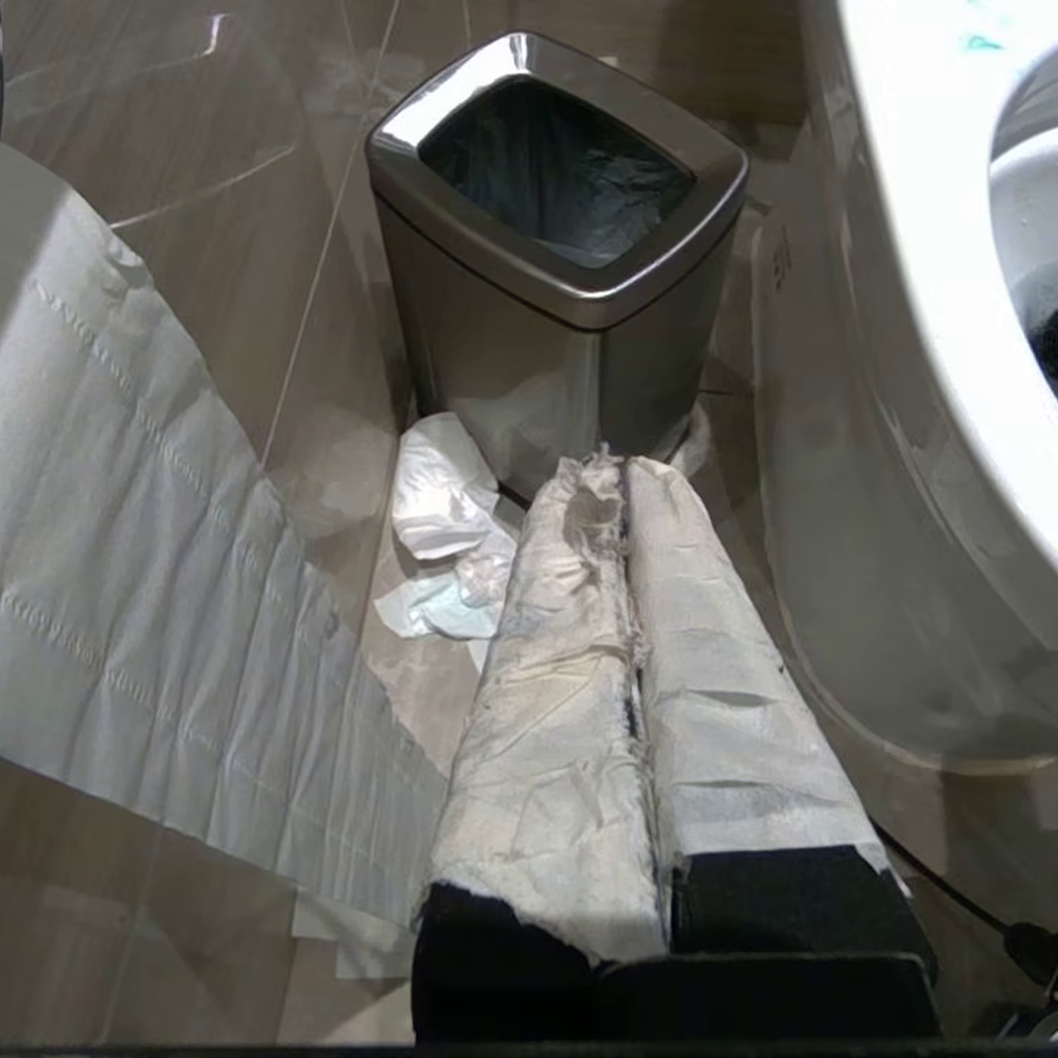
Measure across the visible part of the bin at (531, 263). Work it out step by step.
Real size: about 24.6 cm
Edges: (396, 292), (735, 220)
Size in the image = sqrt((735 - 396)^2 + (292 - 220)^2) = 347 px
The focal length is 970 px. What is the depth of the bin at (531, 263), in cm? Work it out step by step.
Distance = focal length * real size / size in the image = 970 * 24.6 / 347 = 68.8 cm
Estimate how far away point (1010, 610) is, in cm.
40.4
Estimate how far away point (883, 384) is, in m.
0.455
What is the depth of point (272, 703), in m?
0.308
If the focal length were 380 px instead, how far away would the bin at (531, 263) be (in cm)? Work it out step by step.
Distance = focal length * real size / size in the image = 380 * 24.6 / 347 = 26.9 cm
